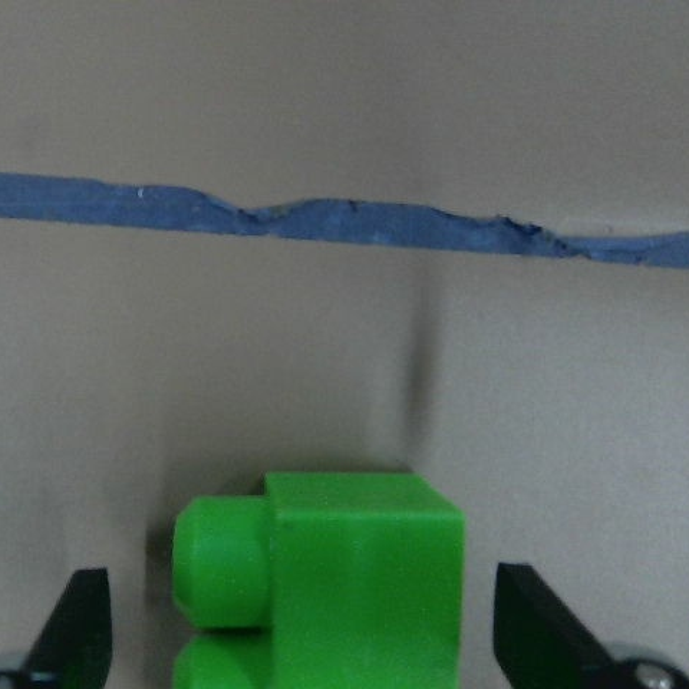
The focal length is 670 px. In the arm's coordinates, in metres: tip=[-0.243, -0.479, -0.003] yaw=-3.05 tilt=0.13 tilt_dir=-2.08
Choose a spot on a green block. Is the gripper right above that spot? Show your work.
Green block: at (335, 570)
Where the gripper would land: (298, 584)
Error right in the image ≈ 0.003 m
Error up in the image ≈ 0.015 m
Image right, in the arm's axes = (cos(yaw), sin(yaw)) = (cos(-3.05), sin(-3.05)) = (-0.996, -0.091)
Image up, in the arm's axes = (-sin(yaw), cos(yaw)) = (0.091, -0.996)
Move = error right × image right + error up × image up = 0.003 × (-0.996, -0.091) + 0.015 × (0.091, -0.996) = (-0.002, -0.015) m
New position = tip + move = (-0.243, -0.479) + (-0.002, -0.015) = (-0.245, -0.494) m
Distance to move = √((-0.002)² + (-0.015)²) = 0.015 m
Lined up (within 0.02 m)? 0.015 < 0.02, so yes
